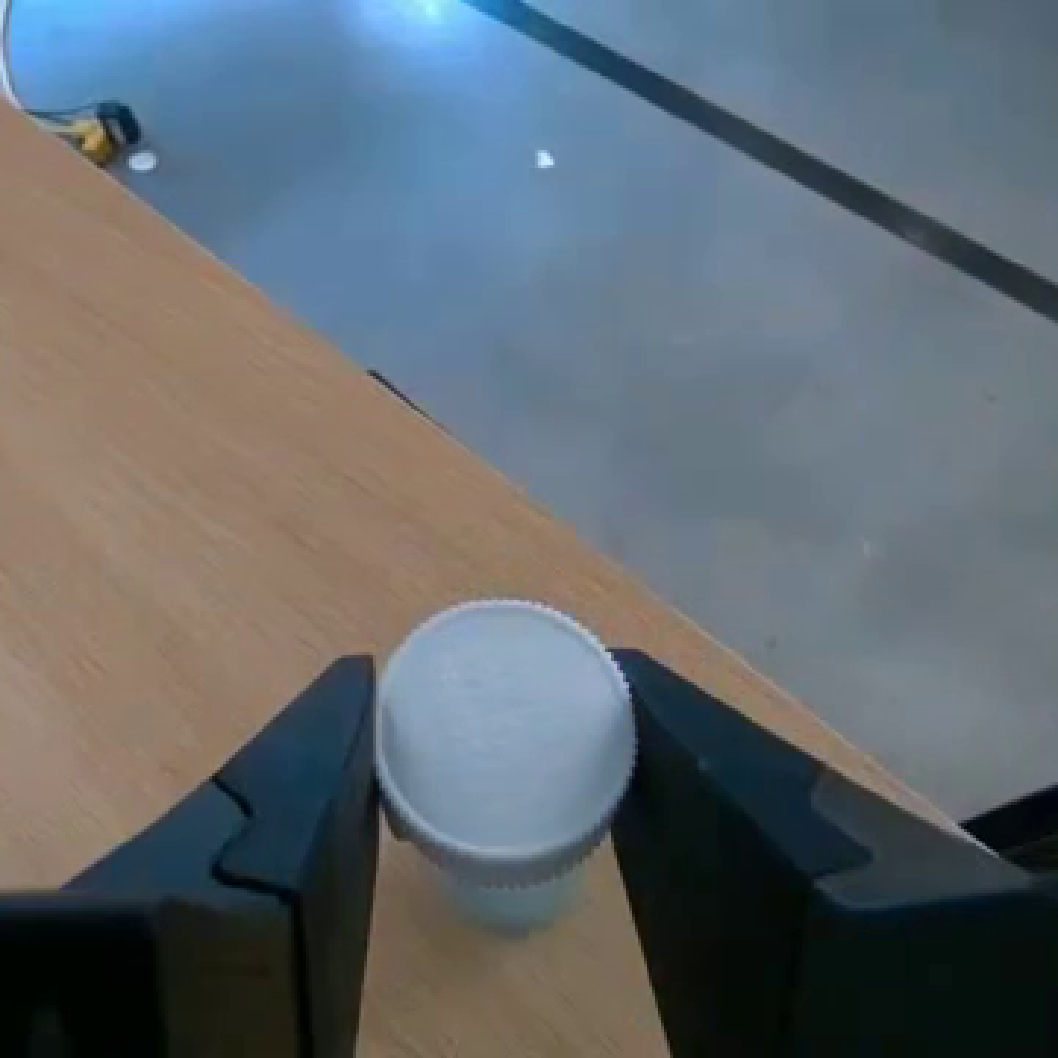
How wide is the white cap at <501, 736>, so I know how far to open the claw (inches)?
I'd estimate 1.0in.
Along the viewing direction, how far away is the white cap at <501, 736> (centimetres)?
9.0cm or so.
